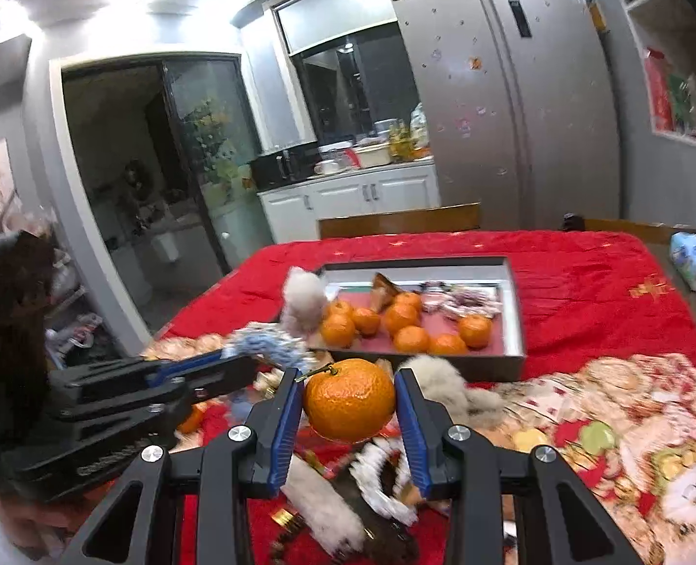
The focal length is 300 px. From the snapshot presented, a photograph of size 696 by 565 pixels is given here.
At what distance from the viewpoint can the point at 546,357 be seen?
26.0 cm

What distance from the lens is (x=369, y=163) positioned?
181.5 cm

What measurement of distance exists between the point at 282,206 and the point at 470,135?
56.72 inches

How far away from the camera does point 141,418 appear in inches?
2.96

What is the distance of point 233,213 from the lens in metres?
2.088

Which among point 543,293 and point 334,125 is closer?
point 543,293

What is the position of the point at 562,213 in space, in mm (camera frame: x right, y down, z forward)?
(936, -316, 1044)

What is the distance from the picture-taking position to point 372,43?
1.643 meters

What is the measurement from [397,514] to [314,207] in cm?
201.7

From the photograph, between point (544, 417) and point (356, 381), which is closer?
point (356, 381)

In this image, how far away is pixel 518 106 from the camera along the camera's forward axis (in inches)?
36.16

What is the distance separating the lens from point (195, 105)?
1642mm

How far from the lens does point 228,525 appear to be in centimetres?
4.3

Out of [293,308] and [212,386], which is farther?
[293,308]

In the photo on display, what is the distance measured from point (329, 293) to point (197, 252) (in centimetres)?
240.0

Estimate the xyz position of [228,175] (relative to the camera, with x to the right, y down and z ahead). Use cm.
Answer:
(-88.3, -80.7, 200.8)

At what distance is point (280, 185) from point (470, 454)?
2167 millimetres
